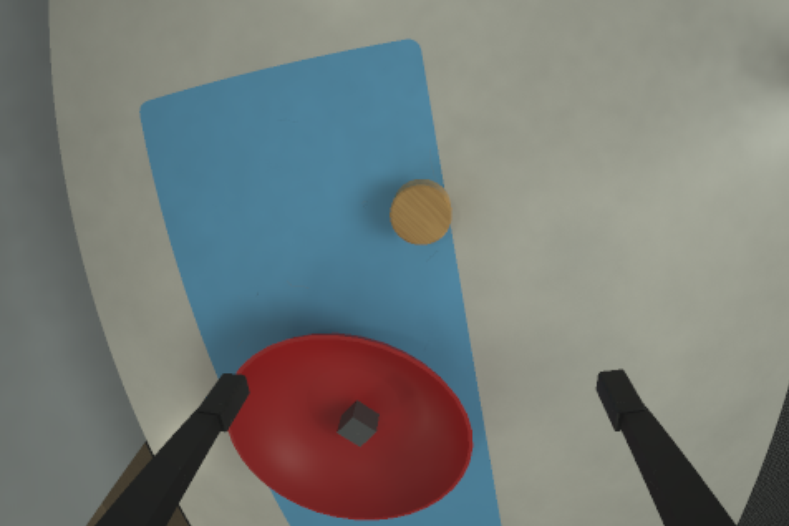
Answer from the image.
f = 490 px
jaw tips to the cylinder at column 421, row 211 forward along the gripper's axis: 189 mm
closer object to fingertips the bowl at column 314, row 409 vs the surface at column 123, row 281: The bowl at column 314, row 409
the cube at column 358, row 423 range from camera: 342 mm
TCP lateral offset to the cube at column 358, row 423: 60 mm to the left
L/R of the surface at column 534, row 345 w.r.t. gripper: Right
TCP approach offset of the surface at column 534, row 345: 215 mm
